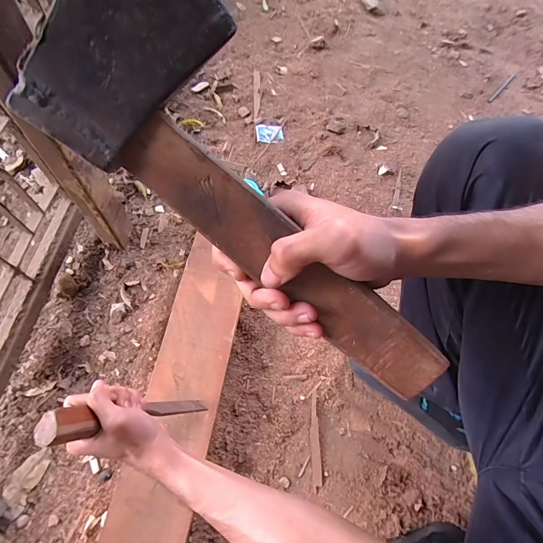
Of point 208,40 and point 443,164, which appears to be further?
point 443,164

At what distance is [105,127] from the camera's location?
178 mm

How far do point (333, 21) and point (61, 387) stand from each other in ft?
4.06

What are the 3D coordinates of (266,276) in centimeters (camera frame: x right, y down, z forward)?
(-0.3, 0.3, 21.2)

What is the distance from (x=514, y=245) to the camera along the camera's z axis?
10.08 inches

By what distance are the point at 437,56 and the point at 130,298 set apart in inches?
44.21

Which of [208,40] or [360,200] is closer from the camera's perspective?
[208,40]

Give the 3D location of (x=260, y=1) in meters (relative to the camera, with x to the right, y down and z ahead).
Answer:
(-0.035, -0.876, 1.115)

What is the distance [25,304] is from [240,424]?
0.42m

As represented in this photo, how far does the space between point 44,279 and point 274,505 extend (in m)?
0.55

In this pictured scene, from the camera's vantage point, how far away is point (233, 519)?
32.5cm

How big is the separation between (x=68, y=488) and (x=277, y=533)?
417mm

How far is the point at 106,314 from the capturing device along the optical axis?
2.148ft

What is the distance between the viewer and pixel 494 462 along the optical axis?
1.363 ft

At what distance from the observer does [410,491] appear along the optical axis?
1.820ft

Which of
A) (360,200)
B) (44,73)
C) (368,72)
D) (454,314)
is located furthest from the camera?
(368,72)

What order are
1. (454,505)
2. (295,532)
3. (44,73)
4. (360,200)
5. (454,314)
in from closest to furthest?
(44,73), (295,532), (454,314), (454,505), (360,200)

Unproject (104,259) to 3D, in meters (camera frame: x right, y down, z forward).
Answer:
(-0.334, -0.024, 0.687)

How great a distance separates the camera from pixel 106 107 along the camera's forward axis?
0.575 ft

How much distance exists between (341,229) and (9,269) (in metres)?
0.59

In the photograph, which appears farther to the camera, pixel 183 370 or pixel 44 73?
pixel 183 370

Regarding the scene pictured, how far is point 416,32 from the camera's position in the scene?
108.9 cm

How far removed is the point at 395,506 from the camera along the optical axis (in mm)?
539
